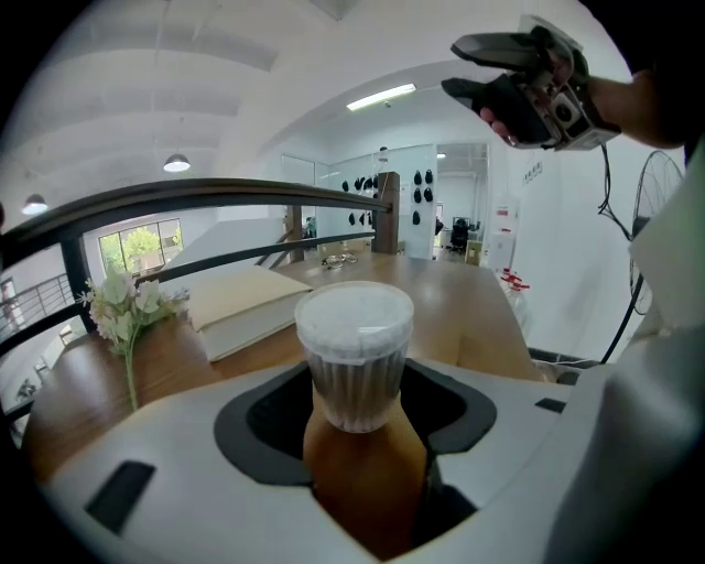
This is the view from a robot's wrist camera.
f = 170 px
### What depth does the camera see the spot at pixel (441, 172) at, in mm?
Around 4908 mm.

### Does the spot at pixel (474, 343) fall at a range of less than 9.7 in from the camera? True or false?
True.

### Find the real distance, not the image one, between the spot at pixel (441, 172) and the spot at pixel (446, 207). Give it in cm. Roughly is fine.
That's roughly 130 cm.

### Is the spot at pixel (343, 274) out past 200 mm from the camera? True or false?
True.

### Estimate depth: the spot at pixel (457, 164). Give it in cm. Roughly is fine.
Approximately 427 cm.

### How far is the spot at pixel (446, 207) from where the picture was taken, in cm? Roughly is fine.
525 cm, roughly.

